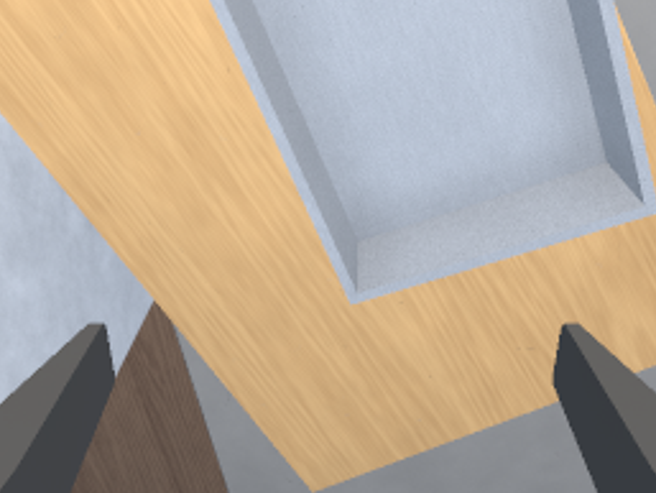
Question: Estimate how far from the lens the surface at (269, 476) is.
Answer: The surface at (269, 476) sits about 0.627m away.

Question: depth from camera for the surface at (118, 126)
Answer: The camera is 0.451m from the surface at (118, 126).

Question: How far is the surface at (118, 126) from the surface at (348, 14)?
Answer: 0.182m

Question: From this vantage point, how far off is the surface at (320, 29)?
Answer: The depth is 0.406m.

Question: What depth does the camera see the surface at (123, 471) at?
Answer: Looks like 1.534m.

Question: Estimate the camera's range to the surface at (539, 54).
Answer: Its depth is about 0.407m.

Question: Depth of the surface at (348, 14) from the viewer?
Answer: Approximately 0.400m.

